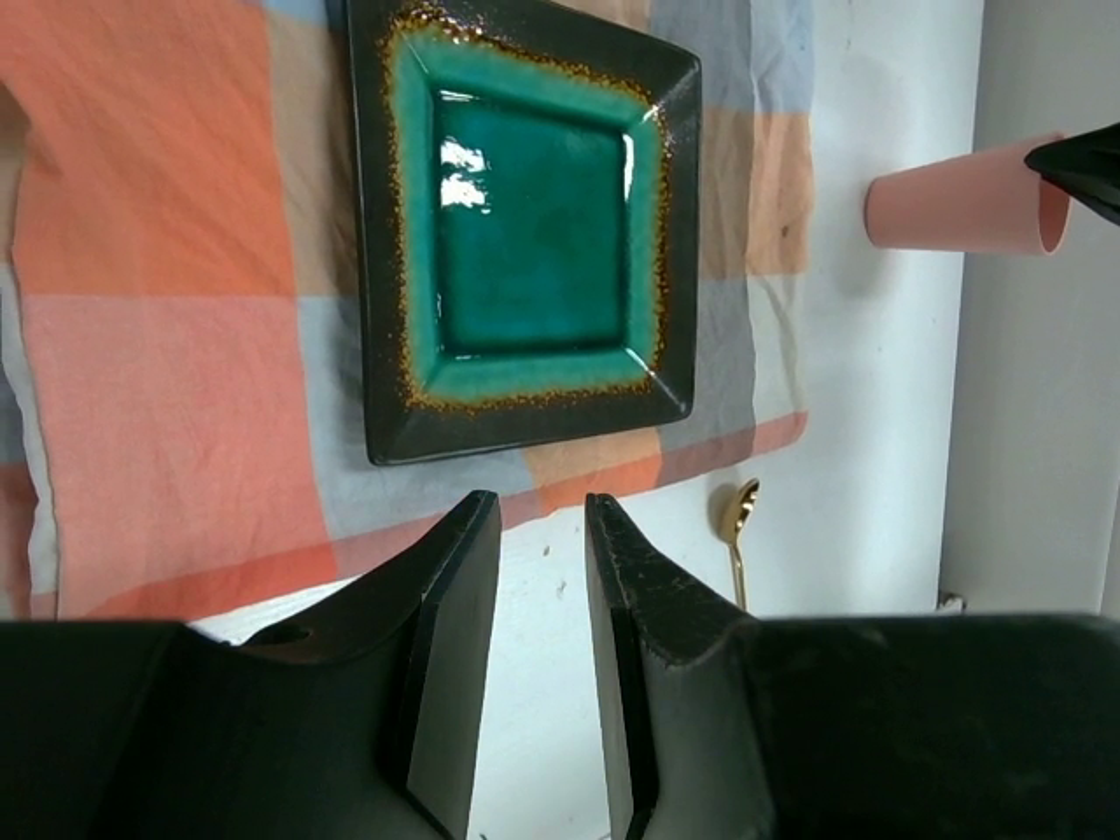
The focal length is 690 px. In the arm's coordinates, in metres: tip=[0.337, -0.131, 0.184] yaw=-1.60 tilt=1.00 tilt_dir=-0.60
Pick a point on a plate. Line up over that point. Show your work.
Plate: pixel (532, 219)
Spot straight below the gripper: (287, 438)
Error right in the picture ≈ 0.121 m
Error up in the picture ≈ 0.100 m
Picture right, in the arm's axes = (cos(yaw), sin(yaw)) = (cos(-1.60), sin(-1.60)) = (-0.029, -1.000)
Picture up, in the arm's axes = (-sin(yaw), cos(yaw)) = (1.000, -0.029)
Move = error right × picture right + error up × picture up = 0.121 × (-0.029, -1.000) + 0.100 × (1.000, -0.029) = (0.096, -0.124) m
Target = tip + move = (0.337, -0.131) + (0.096, -0.124) = (0.433, -0.255) m
Length of the move = √(0.096² + (-0.124)²) = 0.157 m
Lined up to begin with (within 0.02 m)? 0.157 ≥ 0.02, so no
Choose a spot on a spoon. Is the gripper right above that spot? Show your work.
Spoon: pixel (737, 525)
Spot straight below the gripper: (287, 438)
Error right in the picture ≈ 0.314 m
Error up in the picture ≈ -0.090 m
Picture right, in the arm's axes = (cos(yaw), sin(yaw)) = (cos(-1.60), sin(-1.60)) = (-0.029, -1.000)
Picture up, in the arm's axes = (-sin(yaw), cos(yaw)) = (1.000, -0.029)
Move = error right × picture right + error up × picture up = 0.314 × (-0.029, -1.000) + (-0.090) × (1.000, -0.029) = (-0.099, -0.311) m
Target = tip + move = (0.337, -0.131) + (-0.099, -0.311) = (0.238, -0.442) m
Length of the move = √((-0.099)² + (-0.311)²) = 0.326 m
Lined up (within 0.02 m)? 0.326 ≥ 0.02, so no
